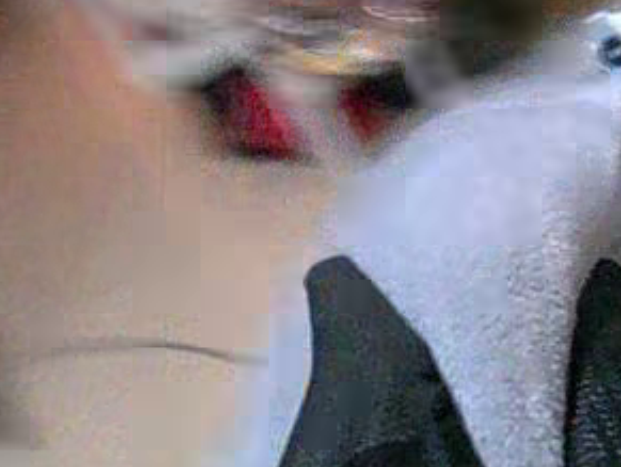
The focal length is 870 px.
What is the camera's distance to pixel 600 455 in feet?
0.20

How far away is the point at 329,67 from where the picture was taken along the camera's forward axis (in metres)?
1.25

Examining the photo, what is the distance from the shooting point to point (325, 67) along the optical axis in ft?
4.11

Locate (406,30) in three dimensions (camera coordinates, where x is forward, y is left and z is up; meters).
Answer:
(1.224, -0.138, 0.289)

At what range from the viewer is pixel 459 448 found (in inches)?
2.44

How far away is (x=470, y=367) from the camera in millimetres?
68

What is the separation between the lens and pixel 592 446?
0.203 feet

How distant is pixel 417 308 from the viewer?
2.89 inches

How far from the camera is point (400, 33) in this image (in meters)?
1.22

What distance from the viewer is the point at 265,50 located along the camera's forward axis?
1.29 meters
